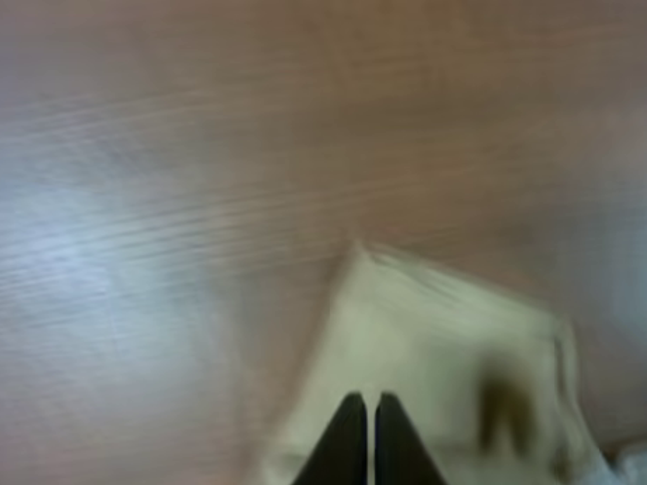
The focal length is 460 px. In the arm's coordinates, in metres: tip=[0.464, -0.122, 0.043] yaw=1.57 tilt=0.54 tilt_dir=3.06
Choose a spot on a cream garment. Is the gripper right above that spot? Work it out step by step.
Cream garment: at (425, 327)
Spot straight below the gripper: (365, 370)
Offset right in the image: about 0.020 m
Offset up in the image: about 0.014 m
Image right, in the arm's axes = (cos(yaw), sin(yaw)) = (cos(1.57), sin(1.57)) = (0.001, 1.000)
Image up, in the arm's axes = (-sin(yaw), cos(yaw)) = (-1.000, 0.001)
Move = offset right * image right + offset up * image up = 0.020 * (0.001, 1.000) + 0.014 * (-1.000, 0.001) = (-0.014, 0.020) m
Goal = tip + move = (0.464, -0.122) + (-0.014, 0.020) = (0.450, -0.102) m
Distance to move = sqrt((-0.014)^2 + 0.020^2) = 0.024 m
Lined up (within 0.02 m)? 0.024 >= 0.02, so no
